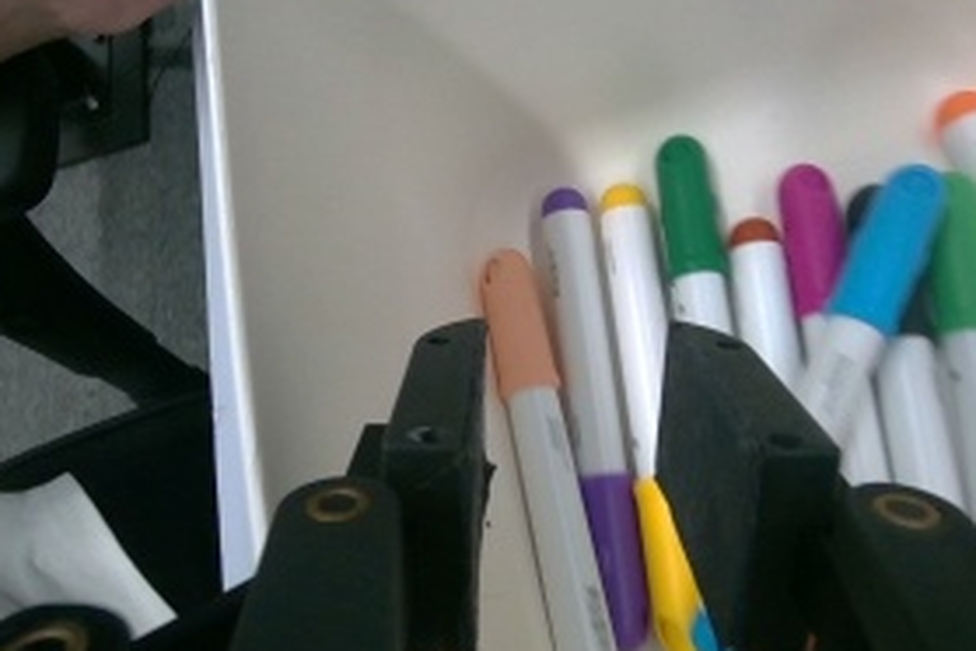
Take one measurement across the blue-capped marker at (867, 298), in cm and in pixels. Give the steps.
Actual span ≈ 1.6 cm
Edges: (837, 285), (901, 313)
Apparent span = sqrt((901 - 837)^2 + (313 - 285)^2) = 70 px
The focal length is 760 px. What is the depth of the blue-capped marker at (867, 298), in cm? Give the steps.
Depth = focal length * actual span / apparent span = 760 * 1.6 / 70 = 17.4 cm
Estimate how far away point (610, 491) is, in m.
0.201
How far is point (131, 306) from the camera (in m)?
1.118
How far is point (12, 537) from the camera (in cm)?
36.1
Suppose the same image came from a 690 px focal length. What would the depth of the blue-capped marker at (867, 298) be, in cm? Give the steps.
Depth = focal length * actual span / apparent span = 690 * 1.6 / 70 = 15.8 cm
